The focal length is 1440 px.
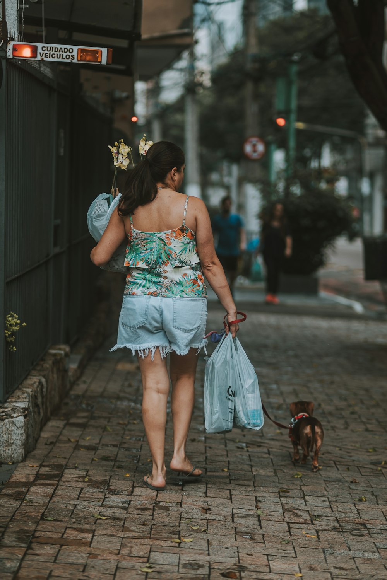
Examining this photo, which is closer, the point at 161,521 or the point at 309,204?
the point at 161,521

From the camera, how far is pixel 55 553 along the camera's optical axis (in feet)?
21.3

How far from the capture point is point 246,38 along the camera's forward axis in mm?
37460

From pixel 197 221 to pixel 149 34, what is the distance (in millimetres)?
10293

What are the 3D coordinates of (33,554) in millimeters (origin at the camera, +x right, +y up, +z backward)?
(-720, -1187, -6454)

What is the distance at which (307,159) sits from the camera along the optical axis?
231 feet

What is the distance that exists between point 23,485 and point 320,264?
2467 centimetres

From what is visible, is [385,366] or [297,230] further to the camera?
[297,230]

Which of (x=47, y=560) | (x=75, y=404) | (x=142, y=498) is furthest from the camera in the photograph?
(x=75, y=404)

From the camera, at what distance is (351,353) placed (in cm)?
1816

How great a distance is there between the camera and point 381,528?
24.8ft

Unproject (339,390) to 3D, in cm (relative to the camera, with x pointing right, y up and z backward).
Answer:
(143, -98, -1410)

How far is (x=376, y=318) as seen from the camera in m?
25.6

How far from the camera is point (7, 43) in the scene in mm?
8071

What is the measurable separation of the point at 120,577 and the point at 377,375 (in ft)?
32.2

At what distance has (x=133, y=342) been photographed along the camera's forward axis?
8.16m

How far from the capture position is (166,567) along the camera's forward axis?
639cm

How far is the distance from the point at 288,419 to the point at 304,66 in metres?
59.0

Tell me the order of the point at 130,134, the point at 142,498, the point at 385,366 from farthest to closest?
1. the point at 130,134
2. the point at 385,366
3. the point at 142,498

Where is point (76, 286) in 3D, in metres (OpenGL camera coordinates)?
(-1.19, 0.03, -14.54)

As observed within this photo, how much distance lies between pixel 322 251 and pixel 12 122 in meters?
24.3

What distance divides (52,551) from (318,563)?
1.23m

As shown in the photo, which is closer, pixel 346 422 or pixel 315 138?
pixel 346 422
